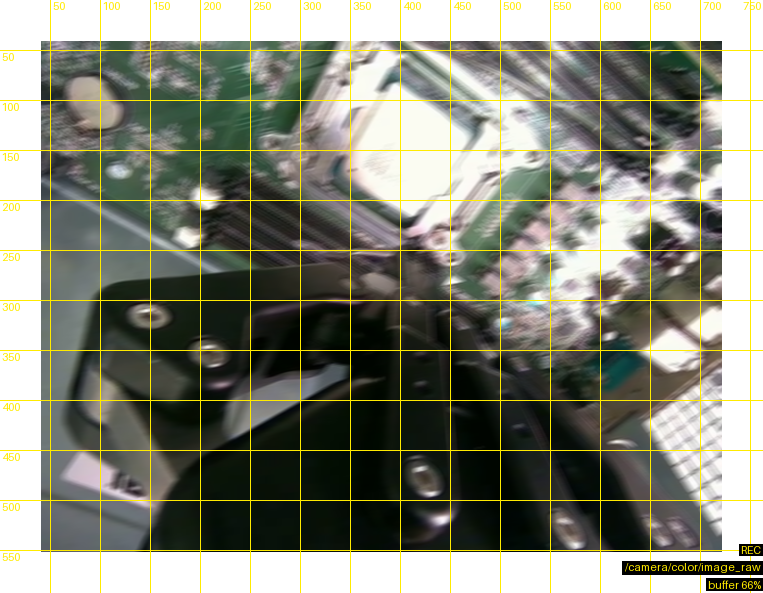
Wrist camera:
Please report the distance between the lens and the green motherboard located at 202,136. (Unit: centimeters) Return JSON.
{"value_cm": 17.5}
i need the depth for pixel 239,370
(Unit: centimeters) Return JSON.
{"value_cm": 7.1}
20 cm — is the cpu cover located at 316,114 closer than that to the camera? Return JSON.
{"value": true}
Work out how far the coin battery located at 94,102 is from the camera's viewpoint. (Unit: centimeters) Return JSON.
{"value_cm": 16.3}
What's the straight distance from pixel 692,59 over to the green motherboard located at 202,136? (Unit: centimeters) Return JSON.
{"value_cm": 19.0}
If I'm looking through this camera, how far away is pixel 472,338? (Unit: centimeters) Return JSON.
{"value_cm": 12.1}
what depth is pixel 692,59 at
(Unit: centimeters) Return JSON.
{"value_cm": 15.2}
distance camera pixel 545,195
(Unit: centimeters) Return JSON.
{"value_cm": 18.4}
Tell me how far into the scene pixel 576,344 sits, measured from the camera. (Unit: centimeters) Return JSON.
{"value_cm": 22.4}
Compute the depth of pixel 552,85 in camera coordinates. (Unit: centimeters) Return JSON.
{"value_cm": 16.0}
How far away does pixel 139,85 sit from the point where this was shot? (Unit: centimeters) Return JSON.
{"value_cm": 16.6}
